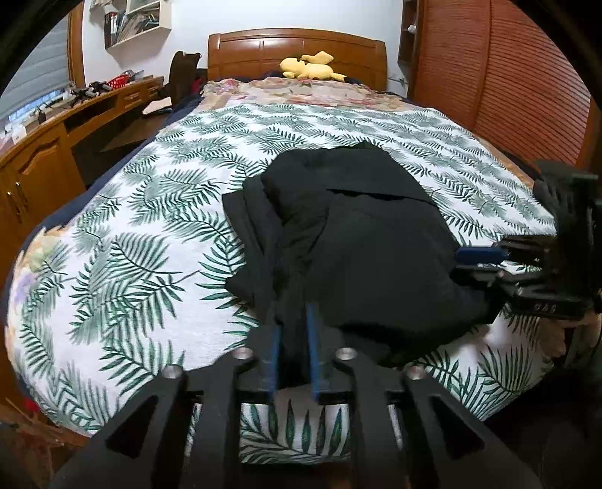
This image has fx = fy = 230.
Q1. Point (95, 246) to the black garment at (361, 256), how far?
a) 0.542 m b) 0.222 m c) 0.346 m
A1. c

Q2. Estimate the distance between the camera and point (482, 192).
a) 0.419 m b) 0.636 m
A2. a

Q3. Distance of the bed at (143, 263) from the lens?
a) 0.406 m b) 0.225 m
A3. b

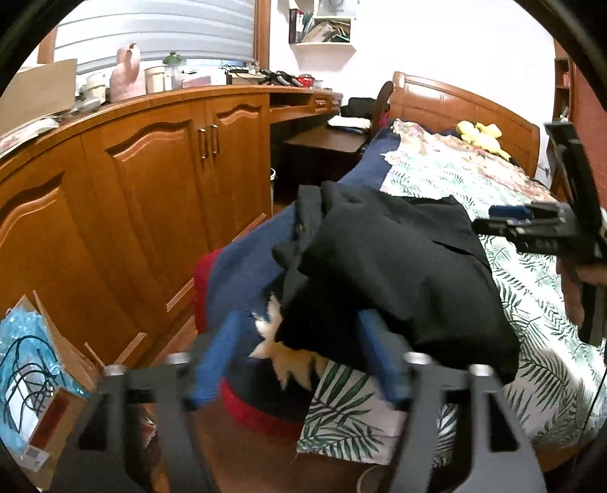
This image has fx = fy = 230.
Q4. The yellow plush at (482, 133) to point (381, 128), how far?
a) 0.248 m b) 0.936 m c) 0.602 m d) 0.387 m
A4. b

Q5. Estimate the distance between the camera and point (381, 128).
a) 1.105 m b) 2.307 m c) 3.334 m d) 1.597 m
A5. a

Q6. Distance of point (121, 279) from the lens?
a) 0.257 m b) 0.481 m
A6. b

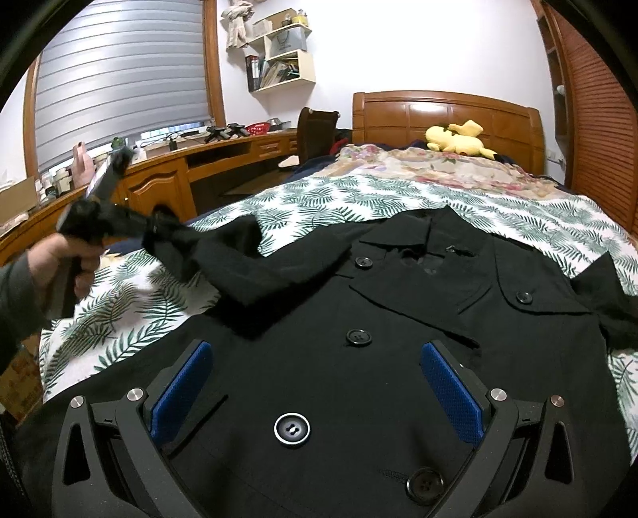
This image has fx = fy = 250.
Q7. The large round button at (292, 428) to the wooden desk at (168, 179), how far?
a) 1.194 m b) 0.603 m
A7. a

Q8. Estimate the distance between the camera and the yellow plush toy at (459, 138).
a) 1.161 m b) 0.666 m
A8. a

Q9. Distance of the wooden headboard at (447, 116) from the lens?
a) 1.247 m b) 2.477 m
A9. a

